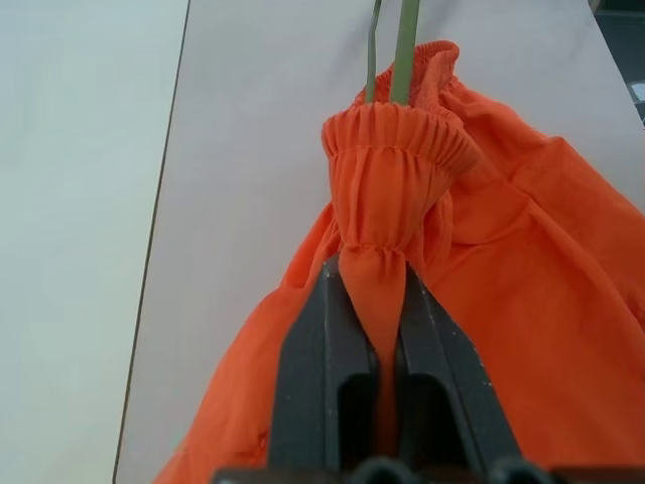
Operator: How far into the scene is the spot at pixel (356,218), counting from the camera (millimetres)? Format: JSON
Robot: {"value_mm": 74}
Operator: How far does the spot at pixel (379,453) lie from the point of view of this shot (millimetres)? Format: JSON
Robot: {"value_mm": 66}
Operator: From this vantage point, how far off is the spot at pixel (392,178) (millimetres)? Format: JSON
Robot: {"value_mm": 74}
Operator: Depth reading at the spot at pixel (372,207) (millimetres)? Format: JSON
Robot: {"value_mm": 73}
